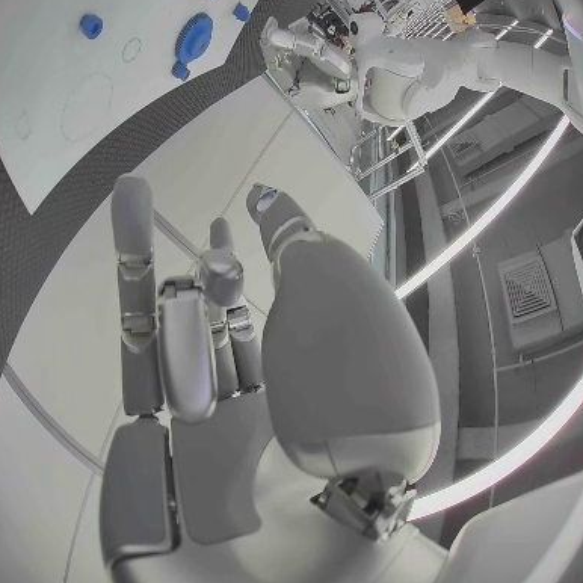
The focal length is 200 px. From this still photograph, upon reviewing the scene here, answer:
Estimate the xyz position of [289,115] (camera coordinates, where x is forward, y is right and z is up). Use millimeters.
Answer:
(1292, -2, 1042)

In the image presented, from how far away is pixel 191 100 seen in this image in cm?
32.9

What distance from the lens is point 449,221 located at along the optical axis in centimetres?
249.0

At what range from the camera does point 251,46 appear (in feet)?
1.13

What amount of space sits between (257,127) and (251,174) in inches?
11.40

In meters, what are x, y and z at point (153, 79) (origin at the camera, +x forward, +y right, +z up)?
(0.170, -0.181, 0.224)

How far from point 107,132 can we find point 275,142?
1.39 meters

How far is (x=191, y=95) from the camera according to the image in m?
0.31

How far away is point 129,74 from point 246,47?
1.139ft

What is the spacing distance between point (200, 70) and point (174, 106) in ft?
0.25

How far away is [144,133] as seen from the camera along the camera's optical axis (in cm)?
25.7

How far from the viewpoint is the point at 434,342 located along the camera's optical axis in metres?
2.13

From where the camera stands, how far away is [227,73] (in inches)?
14.54

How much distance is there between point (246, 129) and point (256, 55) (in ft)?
3.09

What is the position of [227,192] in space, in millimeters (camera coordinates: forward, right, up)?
(1339, -454, 562)

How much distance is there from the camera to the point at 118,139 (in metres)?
0.20

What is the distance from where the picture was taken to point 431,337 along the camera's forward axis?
2.19 meters
